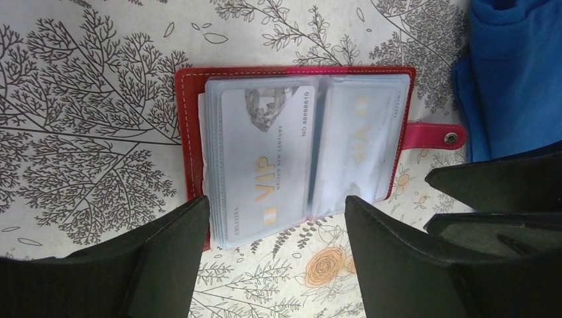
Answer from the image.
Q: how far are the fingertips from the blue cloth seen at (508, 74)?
Approximately 0.191 metres.
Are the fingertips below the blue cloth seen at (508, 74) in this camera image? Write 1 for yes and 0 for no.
1.
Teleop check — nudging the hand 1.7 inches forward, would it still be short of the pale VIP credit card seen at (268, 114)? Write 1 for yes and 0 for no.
0
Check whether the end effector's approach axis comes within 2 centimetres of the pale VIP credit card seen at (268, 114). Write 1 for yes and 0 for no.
0
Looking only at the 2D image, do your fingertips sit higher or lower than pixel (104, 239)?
Higher.
